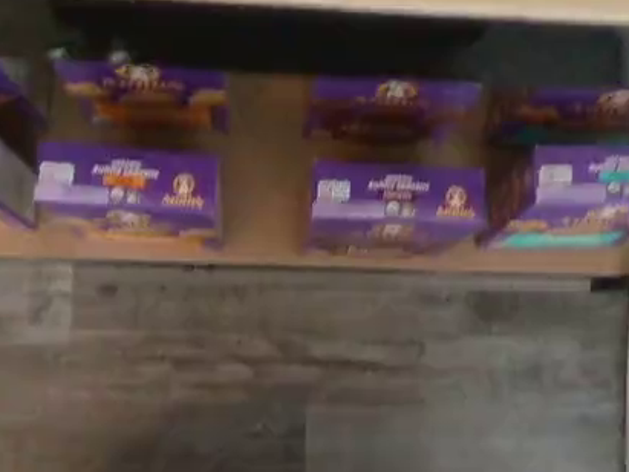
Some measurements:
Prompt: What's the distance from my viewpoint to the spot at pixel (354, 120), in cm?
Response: 86.7 cm.

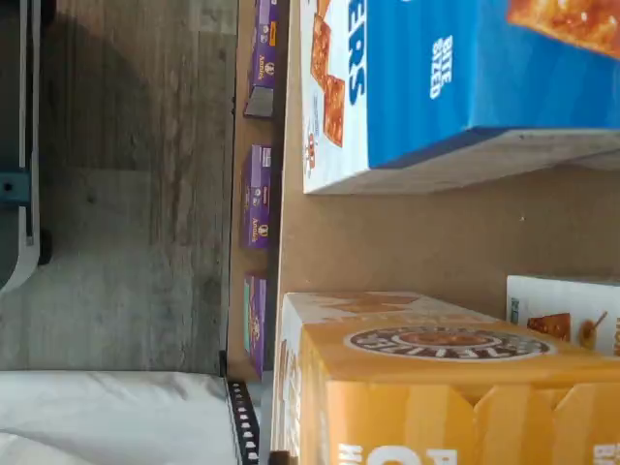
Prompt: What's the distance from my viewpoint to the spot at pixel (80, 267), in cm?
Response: 98.8 cm.

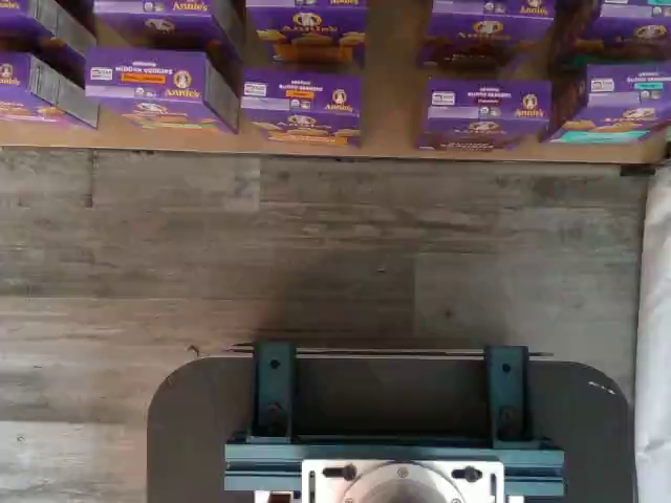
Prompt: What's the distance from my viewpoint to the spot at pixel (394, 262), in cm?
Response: 99.6 cm.

